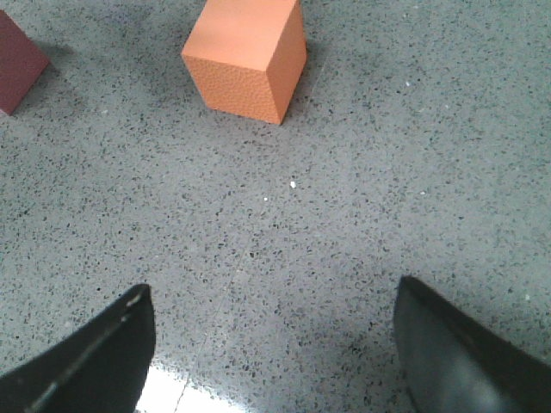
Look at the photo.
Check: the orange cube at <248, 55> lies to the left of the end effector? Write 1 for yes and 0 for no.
1
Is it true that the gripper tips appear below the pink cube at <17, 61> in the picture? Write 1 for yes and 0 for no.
1.
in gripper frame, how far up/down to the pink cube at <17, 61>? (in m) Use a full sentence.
The up/down move of the end effector in its own frame that lines it up with the pink cube at <17, 61> is 0.052 m up.
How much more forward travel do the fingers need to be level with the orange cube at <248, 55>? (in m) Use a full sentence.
Only counting the approach direction, the orange cube at <248, 55> is forward of the fingertip plane by 0.178 m.
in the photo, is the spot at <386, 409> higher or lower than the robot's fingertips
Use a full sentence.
In the photo, the spot at <386, 409> appears lower than the robot's fingertips.
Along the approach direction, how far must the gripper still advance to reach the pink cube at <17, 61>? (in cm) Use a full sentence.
Moving straight along its axis, the tool tip reaches the level of the pink cube at <17, 61> after 25.8 cm.
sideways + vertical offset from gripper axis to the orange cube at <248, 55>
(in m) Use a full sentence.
The in-plane displacement from the gripper axis to the orange cube at <248, 55> amounts to 0.019 m to the left and 0.060 m up.
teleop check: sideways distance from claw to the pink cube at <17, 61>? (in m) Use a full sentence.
The arm's lateral step to align the jaws with the pink cube at <17, 61> is 0.208 m to the left.
